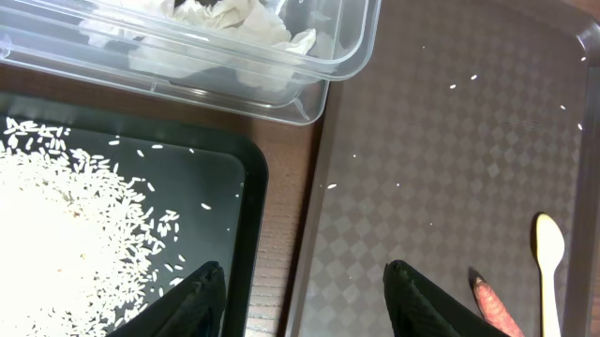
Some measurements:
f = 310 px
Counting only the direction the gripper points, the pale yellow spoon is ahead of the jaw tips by 16.4cm.
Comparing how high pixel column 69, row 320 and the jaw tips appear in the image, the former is lower.
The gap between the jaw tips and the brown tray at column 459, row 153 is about 23.4cm.
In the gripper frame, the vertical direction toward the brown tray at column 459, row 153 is down.
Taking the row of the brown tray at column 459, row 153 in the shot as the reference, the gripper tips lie below it.
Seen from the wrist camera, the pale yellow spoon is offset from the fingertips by 23.9cm to the right.
